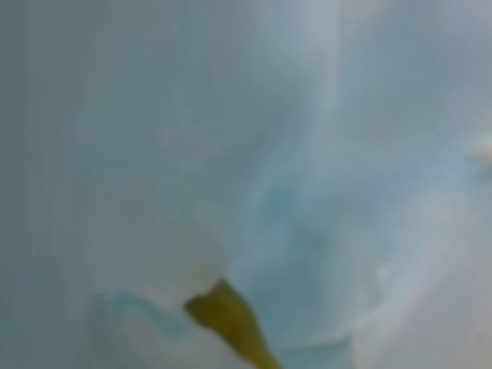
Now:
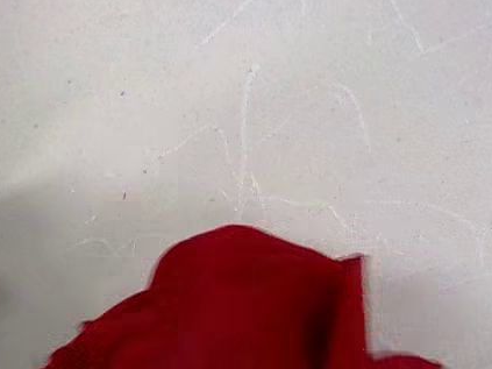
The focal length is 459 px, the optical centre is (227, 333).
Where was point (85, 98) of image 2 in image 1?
out of view
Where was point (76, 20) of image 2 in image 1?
out of view
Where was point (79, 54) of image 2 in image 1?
out of view
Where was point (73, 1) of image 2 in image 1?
out of view
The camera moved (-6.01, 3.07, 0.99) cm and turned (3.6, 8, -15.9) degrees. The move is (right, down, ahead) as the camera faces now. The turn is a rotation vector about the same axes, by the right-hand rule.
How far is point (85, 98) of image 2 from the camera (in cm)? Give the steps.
In image 1: out of view, so can't triangulate
Depth by eye ≈ 10.0 cm
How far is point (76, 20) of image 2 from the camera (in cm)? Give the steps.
In image 1: out of view, so can't triangulate
Depth by eye ≈ 9.8 cm
